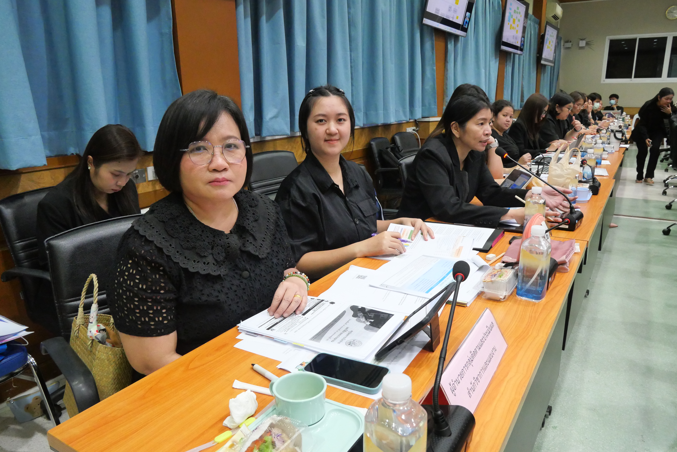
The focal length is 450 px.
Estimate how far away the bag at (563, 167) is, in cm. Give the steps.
Opposite edges: (567, 147), (567, 188)
Real size ≈ 22.9 cm
Apparent size = 188 - 147 = 41 px
Distance from the camera = focal length × real size / apparent size = 450 × 22.9 / 41 = 251.3 cm
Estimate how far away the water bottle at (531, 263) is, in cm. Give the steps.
Opposite edges: (538, 224), (530, 300)
Real size ≈ 19.3 cm
Apparent size = √((538 - 530)² + (300 - 224)²) = 76 px
Distance from the camera = focal length × real size / apparent size = 450 × 19.3 / 76 = 114.3 cm
